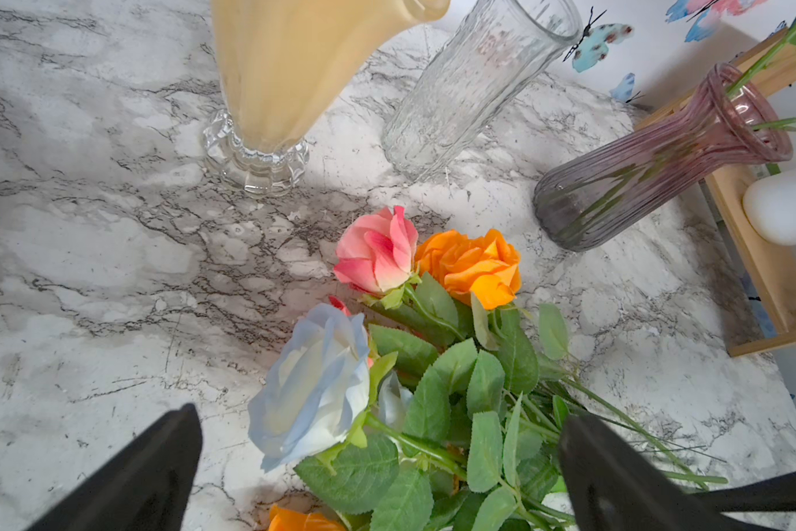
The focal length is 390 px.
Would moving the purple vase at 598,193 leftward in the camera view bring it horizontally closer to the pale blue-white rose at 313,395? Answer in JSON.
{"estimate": "yes"}
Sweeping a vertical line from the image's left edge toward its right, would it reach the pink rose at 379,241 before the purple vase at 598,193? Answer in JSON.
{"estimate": "yes"}
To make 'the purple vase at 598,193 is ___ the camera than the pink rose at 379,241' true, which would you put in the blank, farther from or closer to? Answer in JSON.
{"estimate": "farther from"}
